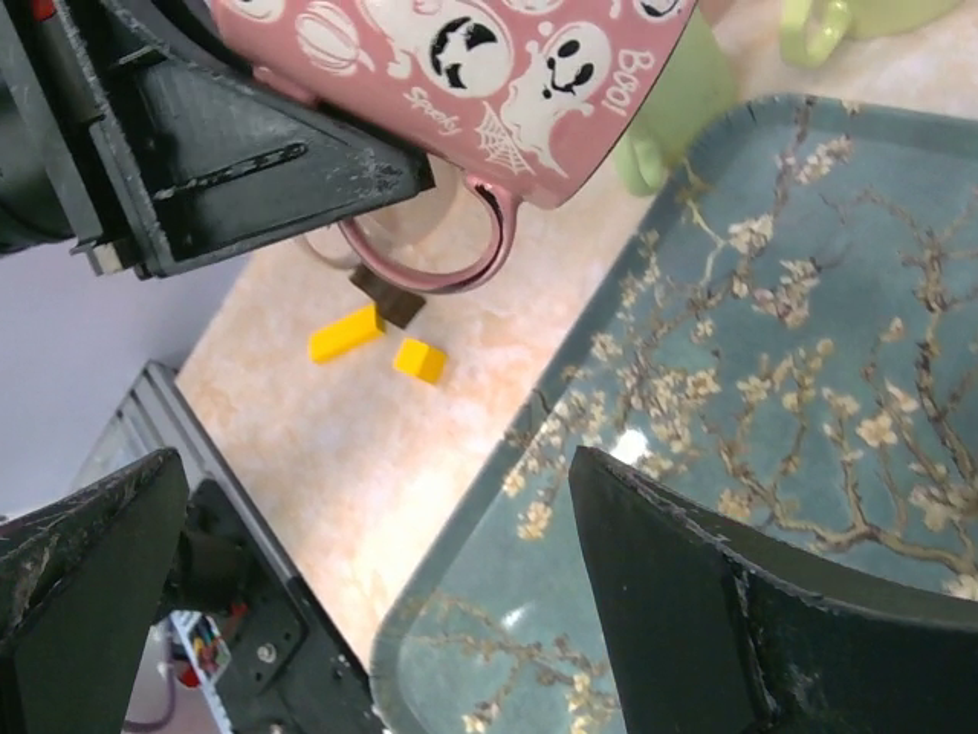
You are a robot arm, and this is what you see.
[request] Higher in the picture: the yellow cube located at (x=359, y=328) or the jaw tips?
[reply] The yellow cube located at (x=359, y=328)
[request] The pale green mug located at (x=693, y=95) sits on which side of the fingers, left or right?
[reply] Right
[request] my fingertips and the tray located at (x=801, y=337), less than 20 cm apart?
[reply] No
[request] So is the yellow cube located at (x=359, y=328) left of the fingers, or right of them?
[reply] Left
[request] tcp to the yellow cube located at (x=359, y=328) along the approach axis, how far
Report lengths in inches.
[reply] 12 in
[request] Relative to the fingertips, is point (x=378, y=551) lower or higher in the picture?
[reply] Lower
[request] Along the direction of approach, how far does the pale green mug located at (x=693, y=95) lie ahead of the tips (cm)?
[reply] 29 cm
